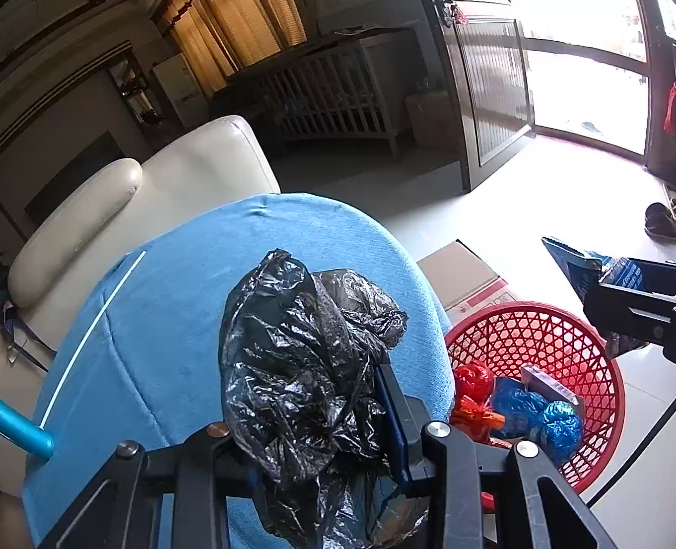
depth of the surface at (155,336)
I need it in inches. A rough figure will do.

About 17 in.

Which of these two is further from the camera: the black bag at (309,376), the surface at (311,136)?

The surface at (311,136).

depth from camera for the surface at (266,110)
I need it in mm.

About 2381 mm.

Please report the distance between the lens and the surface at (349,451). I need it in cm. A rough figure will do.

About 8 cm.

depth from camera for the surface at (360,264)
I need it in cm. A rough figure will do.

About 39 cm.

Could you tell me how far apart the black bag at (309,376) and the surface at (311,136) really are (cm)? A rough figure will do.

About 251 cm.

